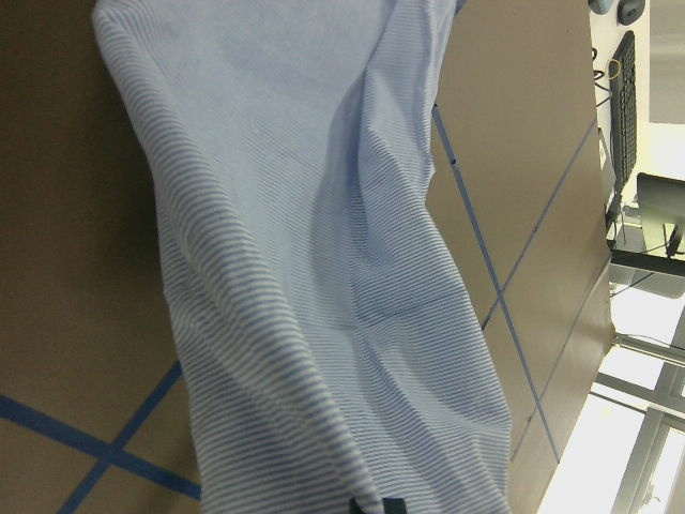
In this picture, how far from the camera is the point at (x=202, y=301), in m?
Maybe 0.198m.

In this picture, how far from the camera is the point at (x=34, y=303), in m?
Maybe 0.263m.

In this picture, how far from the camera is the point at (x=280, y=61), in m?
Maybe 0.323m.

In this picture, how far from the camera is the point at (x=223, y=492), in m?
Maybe 0.177m.

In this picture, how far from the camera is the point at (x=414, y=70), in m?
Maybe 0.413m.

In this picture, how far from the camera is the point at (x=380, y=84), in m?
Maybe 0.392m.

